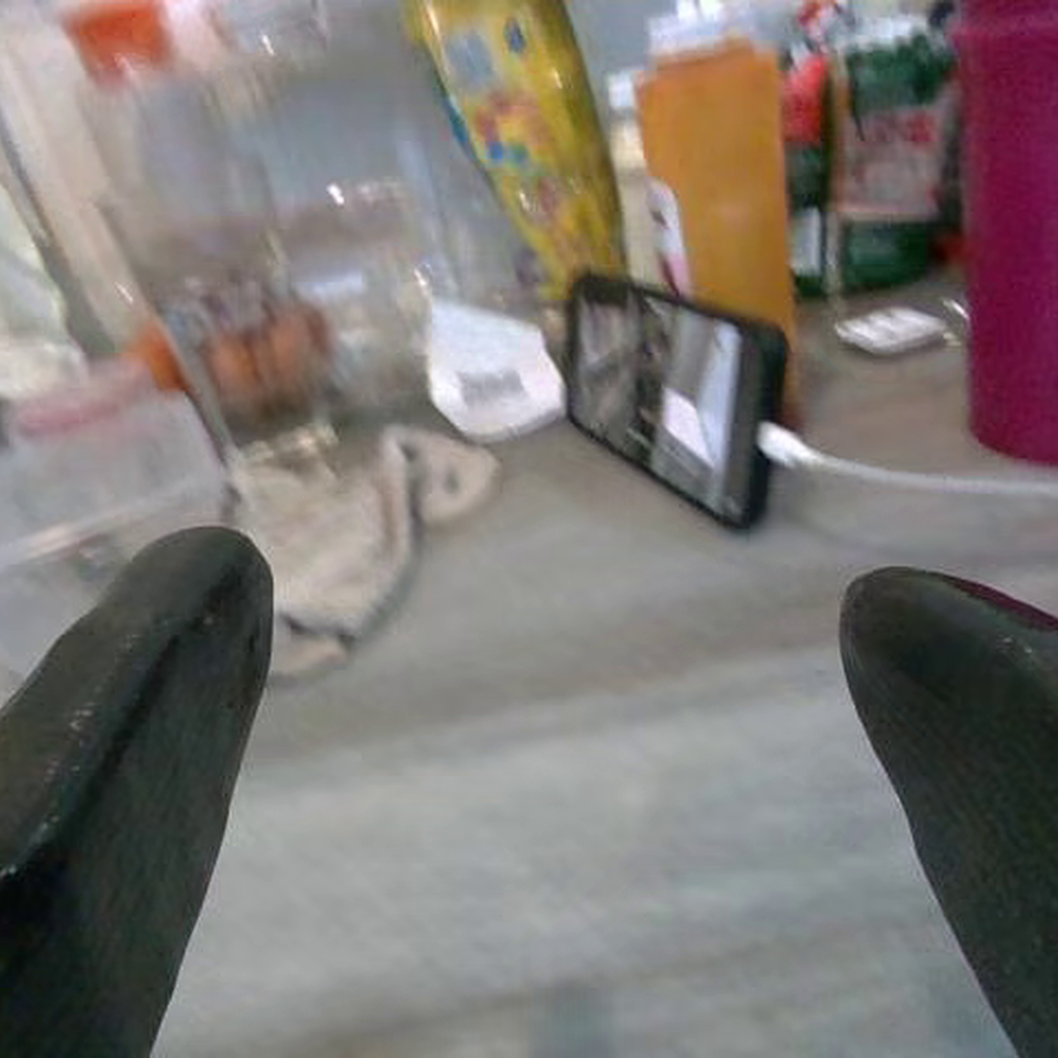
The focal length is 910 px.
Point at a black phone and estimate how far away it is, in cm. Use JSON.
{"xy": [671, 375], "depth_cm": 36.3}
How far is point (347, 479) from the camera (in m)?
0.392
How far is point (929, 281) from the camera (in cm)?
49.7
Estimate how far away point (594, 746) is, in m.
0.253
